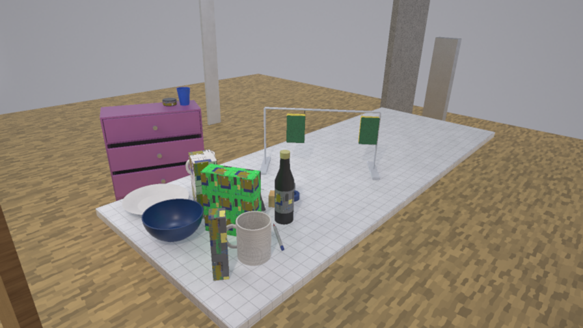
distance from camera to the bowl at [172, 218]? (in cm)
111.2 centimetres
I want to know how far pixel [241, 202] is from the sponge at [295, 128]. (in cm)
49.7 centimetres
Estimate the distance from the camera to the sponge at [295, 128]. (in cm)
141.7 centimetres
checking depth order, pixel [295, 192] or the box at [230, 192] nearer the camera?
the box at [230, 192]
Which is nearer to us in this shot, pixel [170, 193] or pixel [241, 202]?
pixel [241, 202]
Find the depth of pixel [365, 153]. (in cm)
167.6 centimetres
